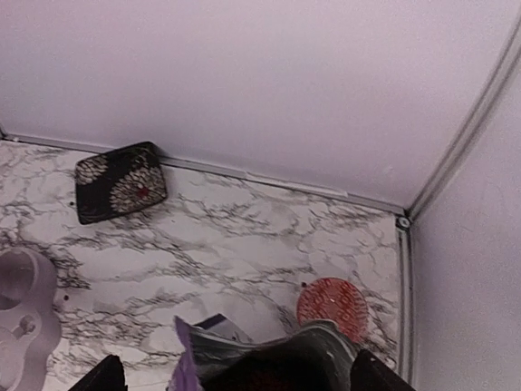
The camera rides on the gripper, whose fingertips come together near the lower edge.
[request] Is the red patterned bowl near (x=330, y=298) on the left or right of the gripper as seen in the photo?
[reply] right
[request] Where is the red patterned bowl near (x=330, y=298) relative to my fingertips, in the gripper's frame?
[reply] right: 15.3 cm, down: 24.1 cm, forward: 30.8 cm
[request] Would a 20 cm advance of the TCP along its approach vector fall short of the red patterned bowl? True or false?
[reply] true
